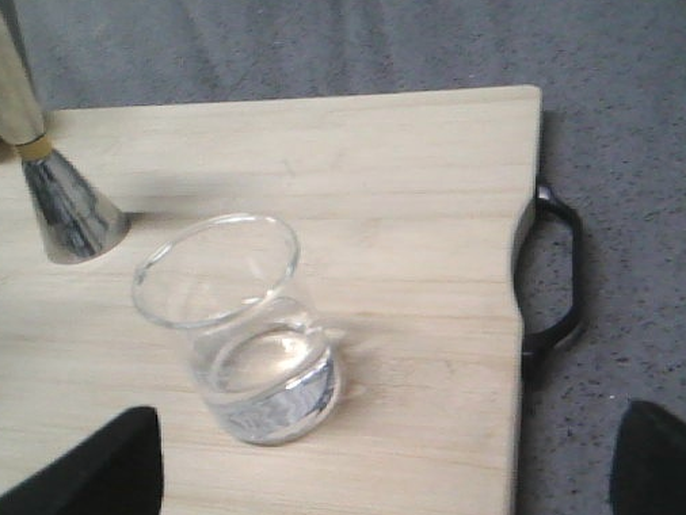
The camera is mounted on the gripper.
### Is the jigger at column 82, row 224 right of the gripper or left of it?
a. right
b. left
b

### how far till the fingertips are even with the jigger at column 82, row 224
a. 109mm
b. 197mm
b

